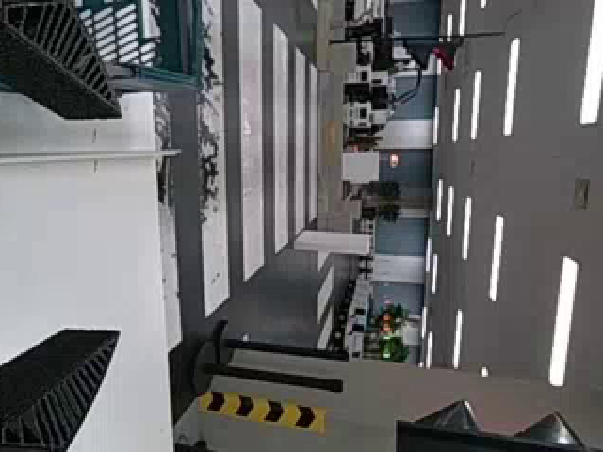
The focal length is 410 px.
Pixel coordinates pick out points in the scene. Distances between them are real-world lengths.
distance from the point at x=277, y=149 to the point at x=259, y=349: 2.10 metres
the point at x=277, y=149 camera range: 4.16 metres
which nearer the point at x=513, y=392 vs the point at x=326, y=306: The point at x=513, y=392
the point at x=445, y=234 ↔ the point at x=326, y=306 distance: 4.45 metres
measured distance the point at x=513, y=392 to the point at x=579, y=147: 2.29 metres
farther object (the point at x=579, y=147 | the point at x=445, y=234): The point at x=445, y=234
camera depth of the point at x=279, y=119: 4.16 metres
